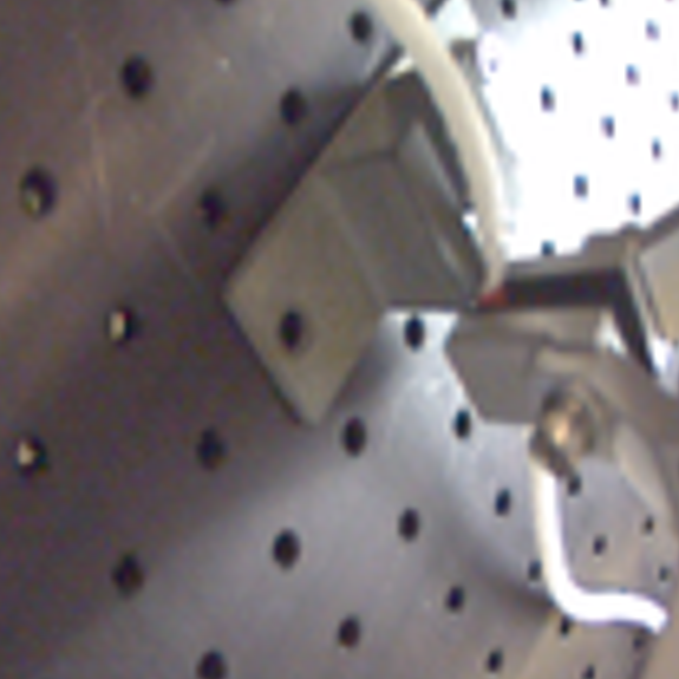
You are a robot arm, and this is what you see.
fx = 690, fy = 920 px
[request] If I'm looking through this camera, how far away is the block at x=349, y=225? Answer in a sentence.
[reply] The camera is 0.146 meters from the block at x=349, y=225.
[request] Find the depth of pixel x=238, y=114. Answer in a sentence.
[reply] I'd say 0.135 meters.
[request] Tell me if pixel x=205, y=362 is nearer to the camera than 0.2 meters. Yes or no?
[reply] Yes.
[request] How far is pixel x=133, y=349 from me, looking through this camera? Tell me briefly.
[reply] Maybe 0.124 meters.
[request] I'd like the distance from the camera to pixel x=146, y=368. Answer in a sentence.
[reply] That's 0.126 meters.
